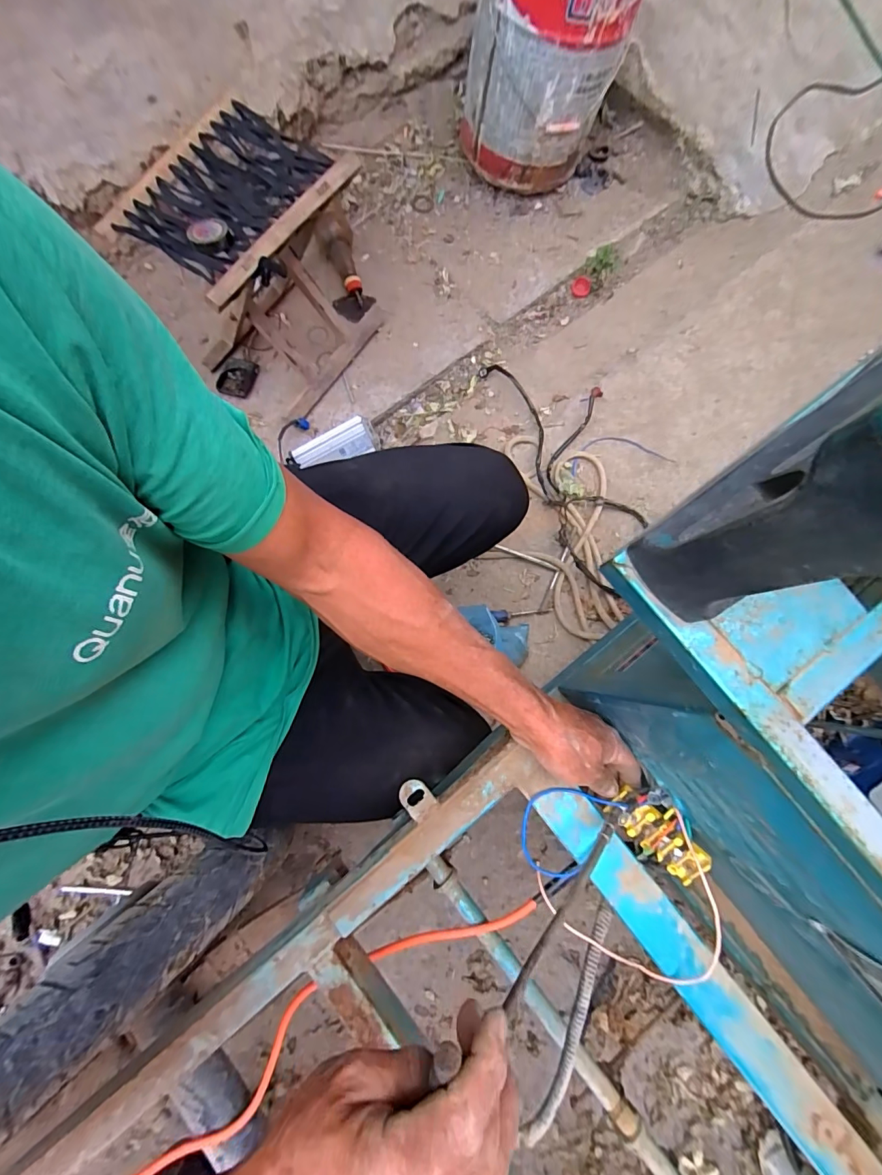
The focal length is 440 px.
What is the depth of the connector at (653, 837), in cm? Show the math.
Opposite edges: (623, 788), (693, 882)
True span ≈ 11.3 cm
Span in pixels = √((693 - 623)² + (882 - 788)²) = 117 px
Depth = focal length × true span / span in pixels = 440 × 11.3 / 117 = 42.5 cm
